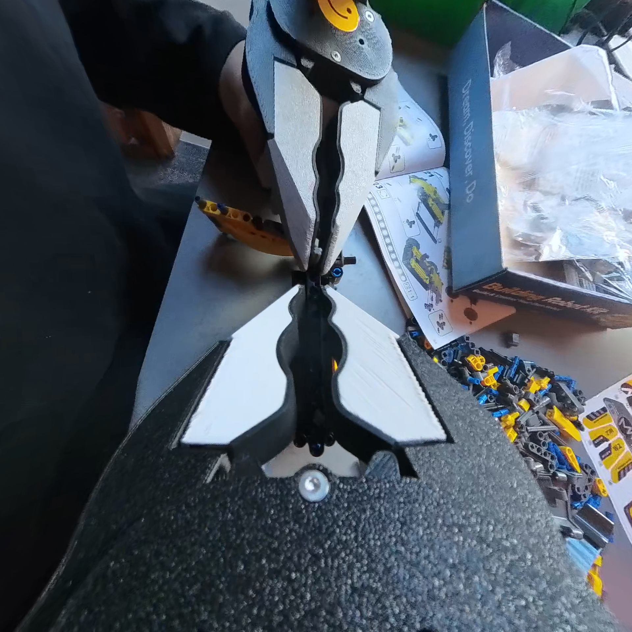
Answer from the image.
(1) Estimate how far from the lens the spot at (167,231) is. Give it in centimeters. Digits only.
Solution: 27.5
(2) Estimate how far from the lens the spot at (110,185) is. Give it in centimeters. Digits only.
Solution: 16.0
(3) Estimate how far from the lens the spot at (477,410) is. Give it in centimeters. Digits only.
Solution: 7.1
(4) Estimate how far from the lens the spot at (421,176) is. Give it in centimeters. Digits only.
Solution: 28.9
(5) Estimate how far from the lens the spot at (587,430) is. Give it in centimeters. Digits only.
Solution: 27.0
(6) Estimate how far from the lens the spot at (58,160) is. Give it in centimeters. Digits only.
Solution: 12.2
